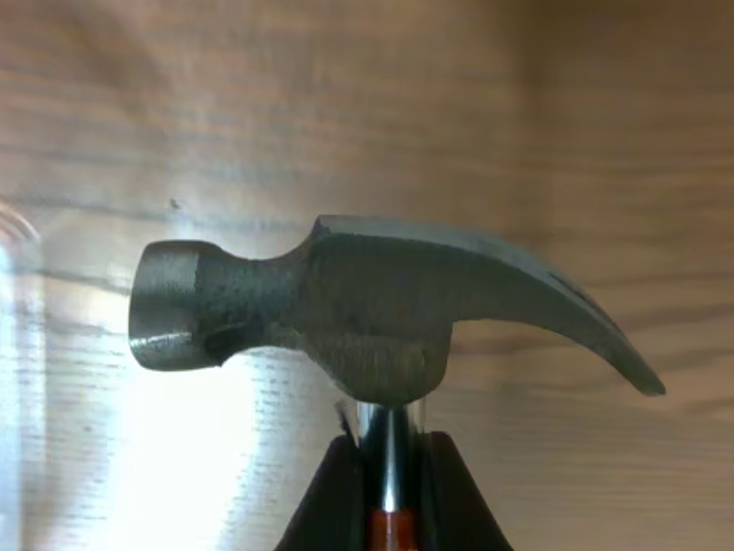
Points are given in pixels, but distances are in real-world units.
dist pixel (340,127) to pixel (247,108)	3.1 cm
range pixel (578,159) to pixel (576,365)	8.1 cm
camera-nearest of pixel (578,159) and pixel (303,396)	pixel (578,159)
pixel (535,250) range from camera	20.5 cm
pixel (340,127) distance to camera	18.8 cm
